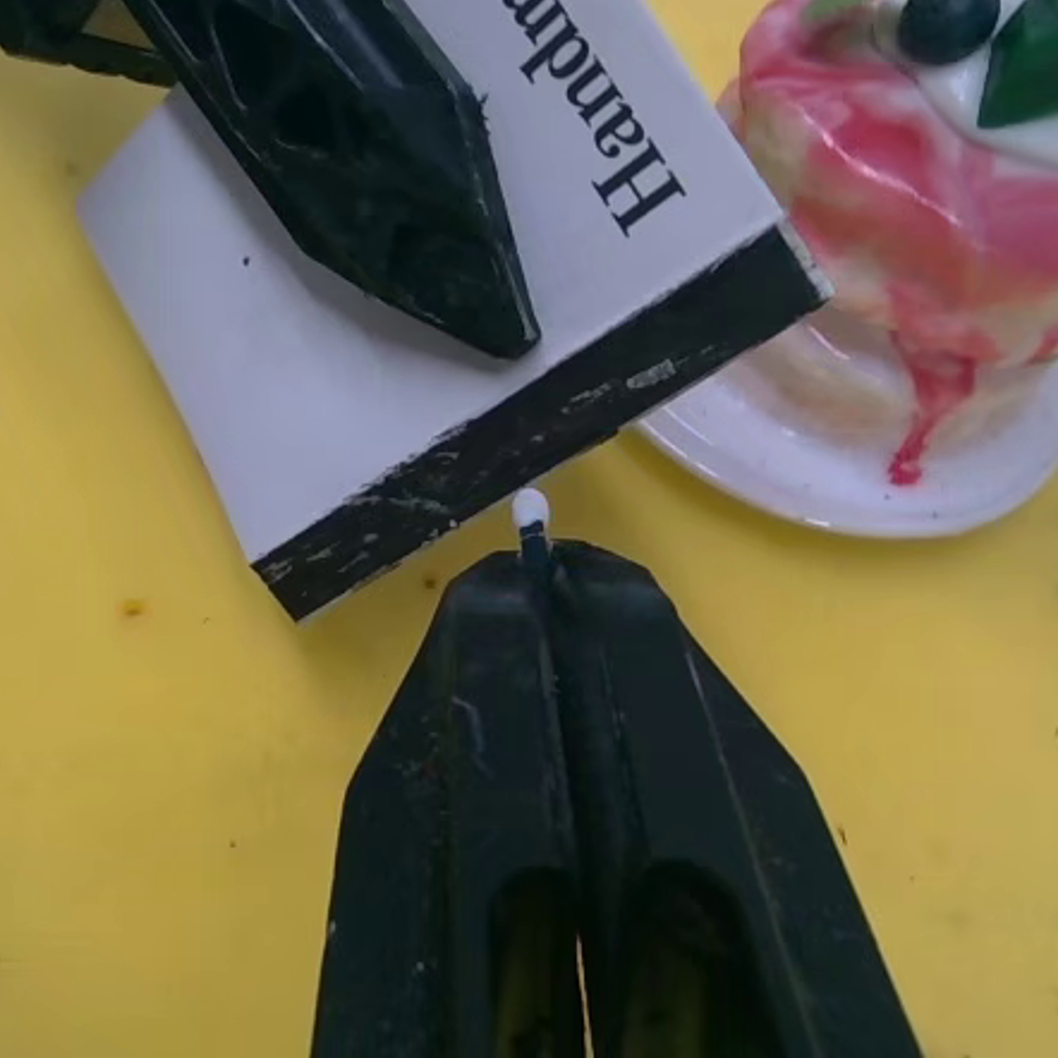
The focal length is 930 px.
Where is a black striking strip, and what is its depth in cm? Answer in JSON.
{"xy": [755, 293], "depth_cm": 10.7}
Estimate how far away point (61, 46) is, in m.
0.131
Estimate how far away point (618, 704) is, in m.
0.068
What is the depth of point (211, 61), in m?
0.116
